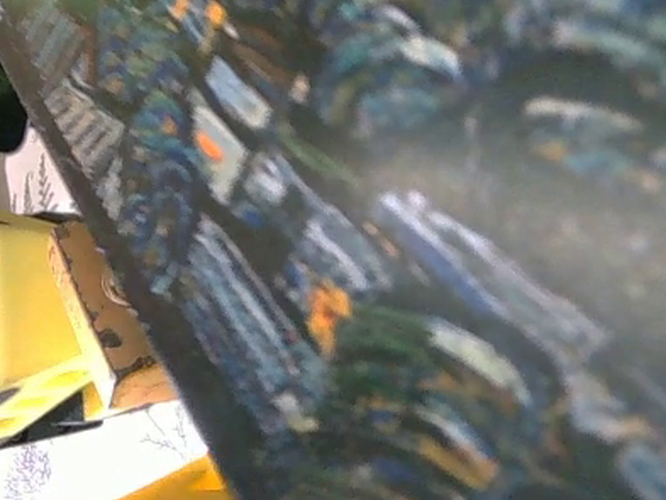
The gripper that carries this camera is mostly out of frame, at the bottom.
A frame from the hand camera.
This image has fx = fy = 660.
What's the left-right and up-down distance between where the gripper is pointing and the brassy block at pixel (99, 309)? (Unit: millimeters)
Answer: left by 31 mm; up by 2 mm
Estimate how much forward motion is left before the fingertips draw level with the brassy block at pixel (99, 309). (Unit: millimeters)
Answer: about 42 mm
